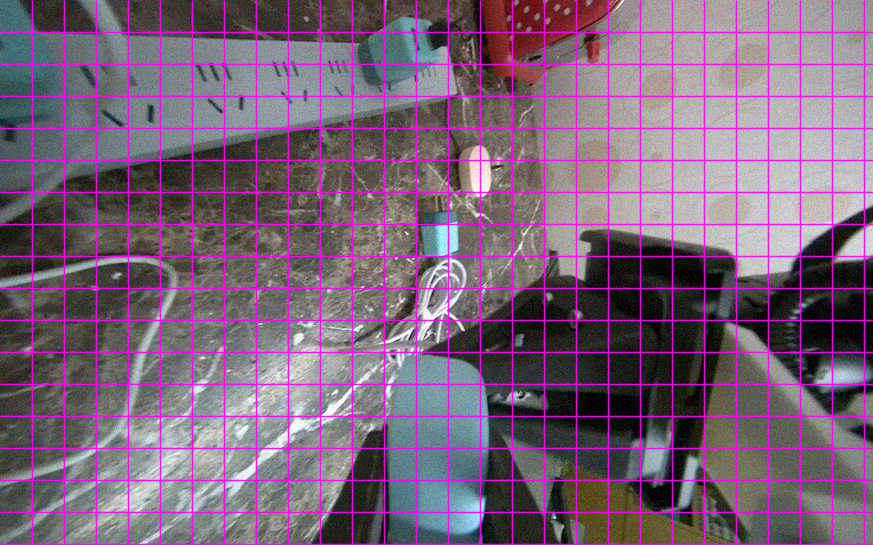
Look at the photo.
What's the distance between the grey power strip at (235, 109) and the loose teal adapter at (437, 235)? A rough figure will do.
20 cm
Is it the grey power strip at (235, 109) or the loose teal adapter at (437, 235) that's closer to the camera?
the grey power strip
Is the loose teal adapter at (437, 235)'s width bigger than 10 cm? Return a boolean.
false
